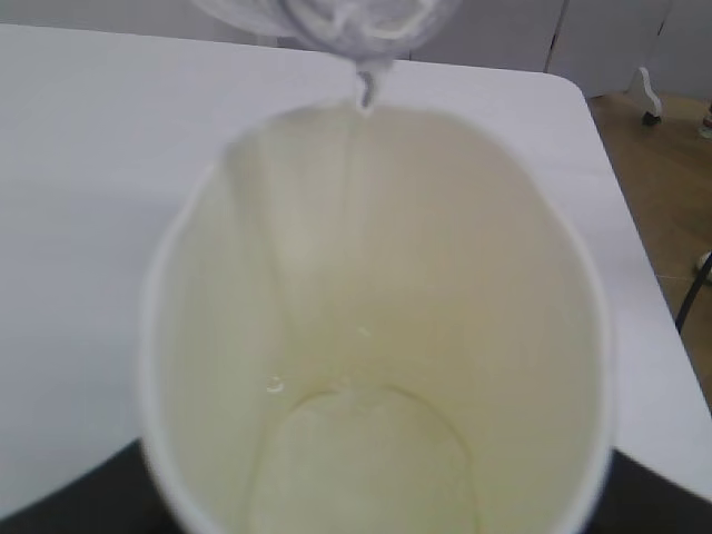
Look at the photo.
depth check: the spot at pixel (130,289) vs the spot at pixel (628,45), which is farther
the spot at pixel (628,45)
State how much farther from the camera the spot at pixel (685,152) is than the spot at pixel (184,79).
about 1.081 m
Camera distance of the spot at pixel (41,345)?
about 0.238 m
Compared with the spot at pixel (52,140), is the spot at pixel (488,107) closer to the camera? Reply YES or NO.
NO
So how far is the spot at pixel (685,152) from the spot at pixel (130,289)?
about 1.611 m
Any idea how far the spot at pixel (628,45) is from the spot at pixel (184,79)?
about 1.439 m
